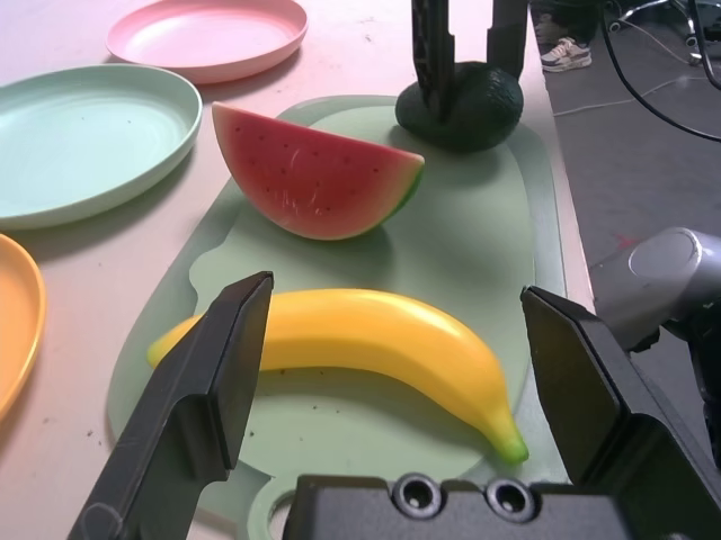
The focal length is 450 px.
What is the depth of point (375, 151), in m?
0.208
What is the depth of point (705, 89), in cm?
185.5
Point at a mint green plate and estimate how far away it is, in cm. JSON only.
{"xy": [94, 134], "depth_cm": 34.5}
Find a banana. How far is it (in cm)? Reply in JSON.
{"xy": [389, 334], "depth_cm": 18.8}
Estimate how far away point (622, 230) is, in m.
1.353
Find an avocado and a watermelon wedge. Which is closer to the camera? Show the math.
Avocado: pixel (484, 115), depth ≈ 29.4 cm
Watermelon wedge: pixel (327, 186), depth ≈ 22.9 cm
Compare the depths: 22.9 < 29.4
Closer: watermelon wedge
